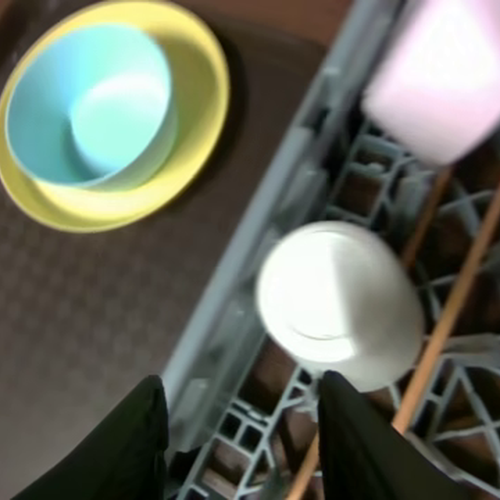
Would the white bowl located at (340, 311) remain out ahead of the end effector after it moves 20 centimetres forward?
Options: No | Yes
No
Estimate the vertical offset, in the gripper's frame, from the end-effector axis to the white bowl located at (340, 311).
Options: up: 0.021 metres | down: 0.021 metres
down: 0.021 metres
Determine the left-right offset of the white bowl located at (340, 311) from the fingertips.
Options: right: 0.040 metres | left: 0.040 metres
right: 0.040 metres
